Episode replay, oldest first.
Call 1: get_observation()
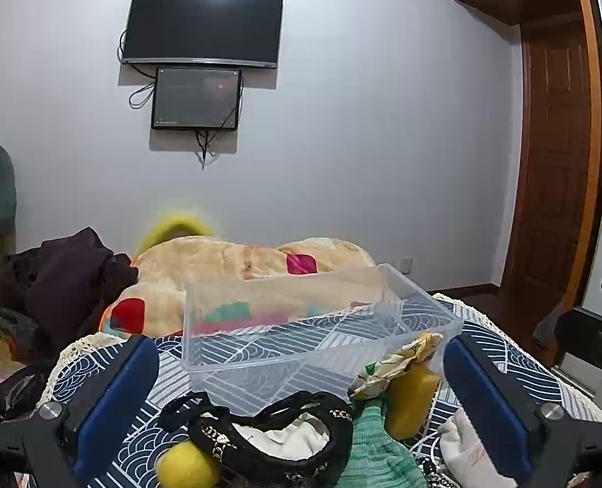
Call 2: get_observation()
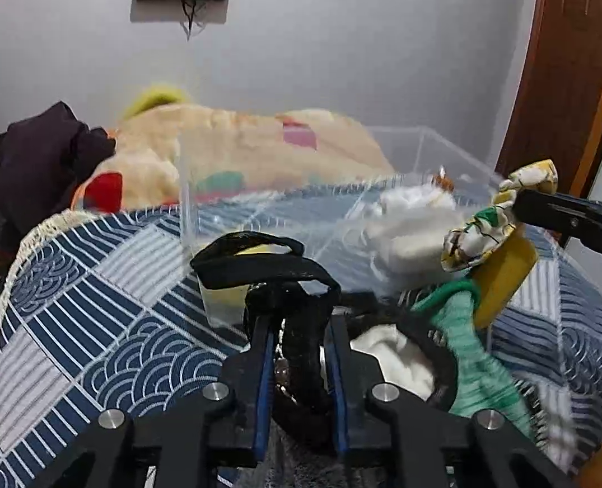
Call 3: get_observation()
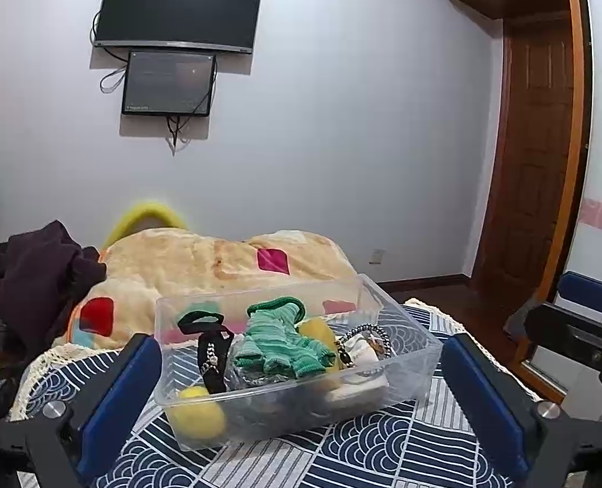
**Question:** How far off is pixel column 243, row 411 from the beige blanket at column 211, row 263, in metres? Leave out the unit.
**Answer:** 0.614

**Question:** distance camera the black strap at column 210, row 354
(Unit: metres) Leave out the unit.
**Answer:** 0.285

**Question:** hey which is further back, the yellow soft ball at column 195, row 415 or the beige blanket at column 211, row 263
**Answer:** beige blanket

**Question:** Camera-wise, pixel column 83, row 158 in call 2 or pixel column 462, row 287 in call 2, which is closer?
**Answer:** pixel column 462, row 287 in call 2

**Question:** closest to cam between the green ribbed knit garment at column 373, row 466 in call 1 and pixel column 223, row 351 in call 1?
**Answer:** green ribbed knit garment at column 373, row 466 in call 1

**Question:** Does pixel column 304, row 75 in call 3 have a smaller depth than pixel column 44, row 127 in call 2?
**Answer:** no

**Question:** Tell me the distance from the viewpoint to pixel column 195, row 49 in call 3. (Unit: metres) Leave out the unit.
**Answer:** 1.317

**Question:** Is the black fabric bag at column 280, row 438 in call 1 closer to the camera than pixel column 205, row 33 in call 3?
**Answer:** yes

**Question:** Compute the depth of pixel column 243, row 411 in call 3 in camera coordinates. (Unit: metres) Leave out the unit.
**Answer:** 0.249

